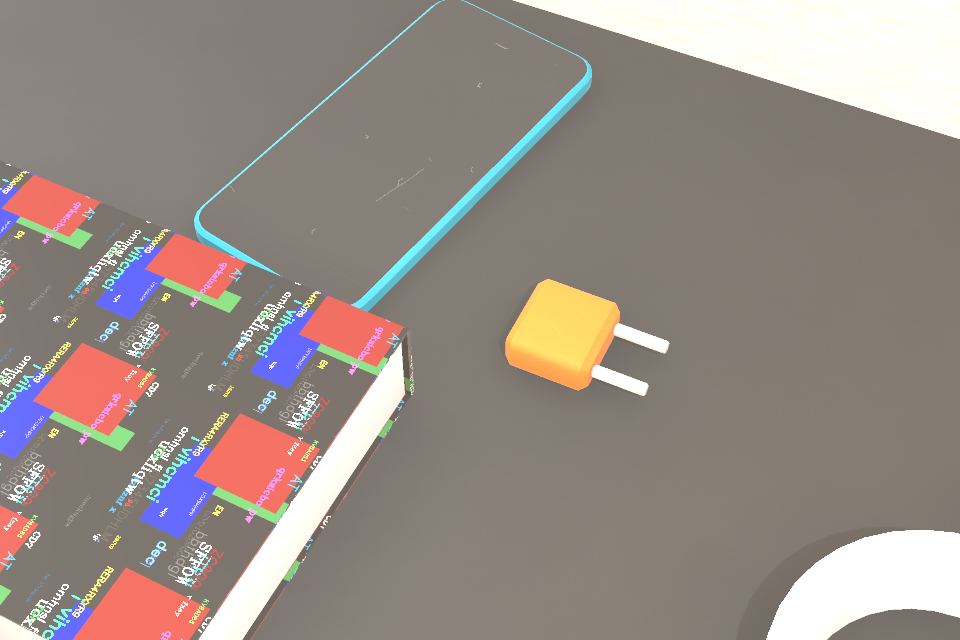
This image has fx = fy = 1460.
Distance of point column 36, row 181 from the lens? About 49.3 cm
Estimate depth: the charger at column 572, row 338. About 47.8 cm
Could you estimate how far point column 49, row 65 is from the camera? About 58.0 cm
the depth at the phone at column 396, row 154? About 53.8 cm
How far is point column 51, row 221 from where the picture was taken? About 48.2 cm
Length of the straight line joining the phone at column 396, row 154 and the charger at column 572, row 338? About 10.9 cm
